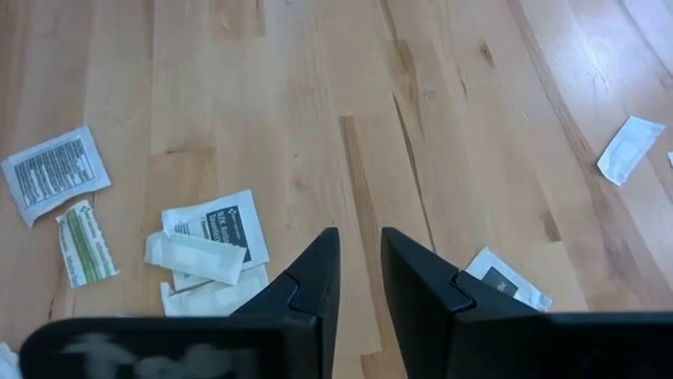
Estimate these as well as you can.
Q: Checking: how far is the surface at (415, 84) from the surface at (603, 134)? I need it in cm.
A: 14.3 centimetres.
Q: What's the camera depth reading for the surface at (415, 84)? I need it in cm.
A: 25.8 centimetres.
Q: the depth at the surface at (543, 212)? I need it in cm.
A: 22.8 centimetres.
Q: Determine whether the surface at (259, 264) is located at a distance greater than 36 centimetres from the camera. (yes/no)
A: No.
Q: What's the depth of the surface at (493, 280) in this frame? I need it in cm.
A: 21.0 centimetres.
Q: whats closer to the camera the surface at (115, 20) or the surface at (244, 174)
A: The surface at (244, 174).
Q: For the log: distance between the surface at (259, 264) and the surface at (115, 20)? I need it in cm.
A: 22.5 centimetres.
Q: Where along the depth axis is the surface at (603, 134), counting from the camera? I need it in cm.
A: 25.1 centimetres.
